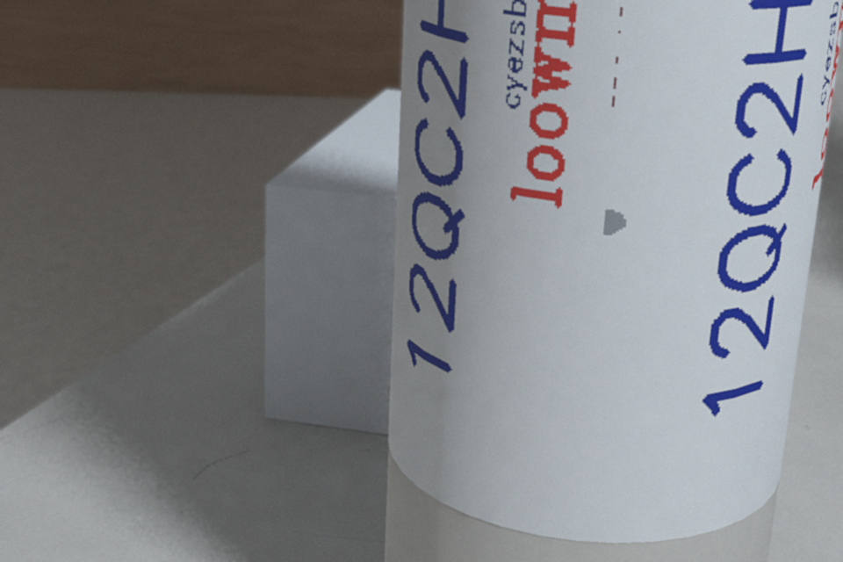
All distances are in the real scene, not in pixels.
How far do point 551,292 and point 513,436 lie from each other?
22 millimetres

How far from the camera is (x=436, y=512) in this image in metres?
0.204

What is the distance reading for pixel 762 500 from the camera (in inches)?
8.06

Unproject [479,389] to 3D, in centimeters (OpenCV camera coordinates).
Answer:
(0.8, 1.5, 19.2)

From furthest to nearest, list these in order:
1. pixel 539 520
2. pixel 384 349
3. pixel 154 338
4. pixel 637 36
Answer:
pixel 154 338
pixel 384 349
pixel 539 520
pixel 637 36

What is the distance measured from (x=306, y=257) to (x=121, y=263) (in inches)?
83.24

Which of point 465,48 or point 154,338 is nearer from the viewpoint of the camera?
point 465,48

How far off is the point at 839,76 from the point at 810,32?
574 mm

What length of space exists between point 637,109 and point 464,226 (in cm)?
2.8

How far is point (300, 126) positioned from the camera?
130.68 inches

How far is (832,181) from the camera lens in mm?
531

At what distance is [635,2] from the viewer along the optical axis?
0.555 ft

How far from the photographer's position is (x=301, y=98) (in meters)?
3.591

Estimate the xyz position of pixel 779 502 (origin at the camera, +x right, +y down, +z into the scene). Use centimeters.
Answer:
(7.3, 4.5, 29.1)

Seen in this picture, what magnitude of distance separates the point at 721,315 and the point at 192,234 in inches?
93.93

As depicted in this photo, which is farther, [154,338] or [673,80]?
[154,338]

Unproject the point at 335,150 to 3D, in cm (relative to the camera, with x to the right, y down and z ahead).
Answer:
(-2.0, -3.0, 32.6)

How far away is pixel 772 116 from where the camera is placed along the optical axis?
0.587ft

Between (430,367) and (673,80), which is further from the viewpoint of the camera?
(430,367)

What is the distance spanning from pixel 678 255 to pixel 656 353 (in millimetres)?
13

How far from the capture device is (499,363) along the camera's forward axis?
0.189m

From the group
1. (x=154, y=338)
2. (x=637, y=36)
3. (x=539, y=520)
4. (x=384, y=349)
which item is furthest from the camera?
(x=154, y=338)

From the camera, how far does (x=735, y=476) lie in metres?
0.197
